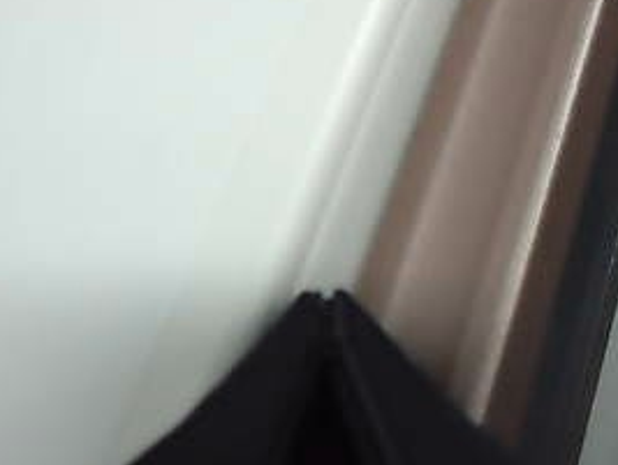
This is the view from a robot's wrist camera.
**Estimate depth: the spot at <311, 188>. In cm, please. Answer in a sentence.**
Measured from the camera, the spot at <311, 188> is 13.9 cm away.

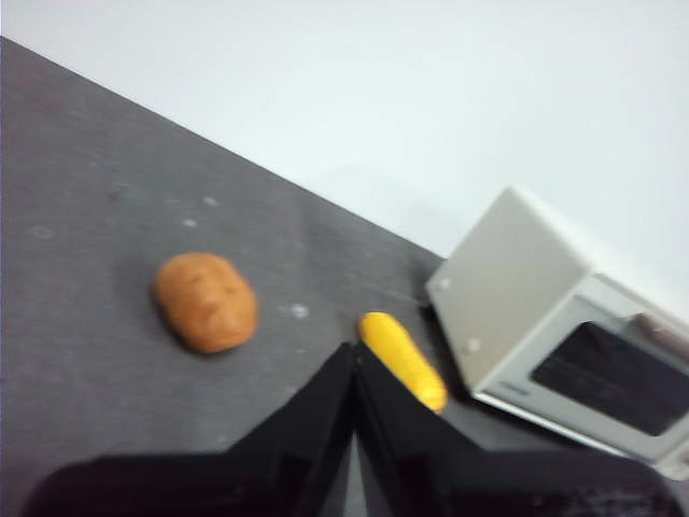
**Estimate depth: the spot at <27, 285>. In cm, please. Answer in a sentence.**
Measured from the camera, the spot at <27, 285> is 33.2 cm away.

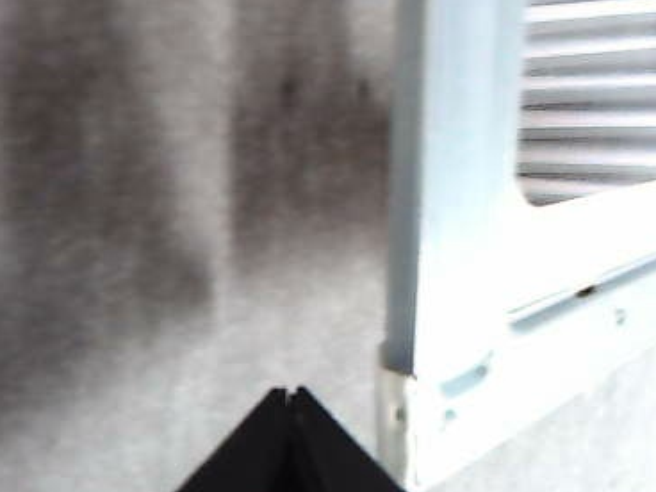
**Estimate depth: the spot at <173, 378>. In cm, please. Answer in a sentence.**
Measured from the camera, the spot at <173, 378> is 14.5 cm away.

